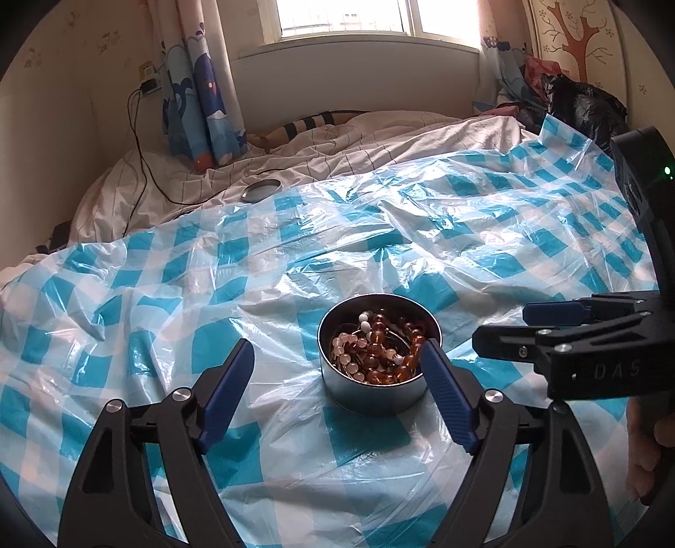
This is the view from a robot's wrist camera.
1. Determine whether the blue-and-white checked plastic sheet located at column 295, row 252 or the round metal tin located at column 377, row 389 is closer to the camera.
round metal tin
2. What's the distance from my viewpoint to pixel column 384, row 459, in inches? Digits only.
5.8
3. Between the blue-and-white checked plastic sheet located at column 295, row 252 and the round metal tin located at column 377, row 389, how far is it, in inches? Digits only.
9.8
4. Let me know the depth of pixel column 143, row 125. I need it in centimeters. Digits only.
65.3
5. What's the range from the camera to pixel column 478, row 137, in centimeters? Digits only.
62.5
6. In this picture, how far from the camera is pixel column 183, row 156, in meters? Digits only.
0.667
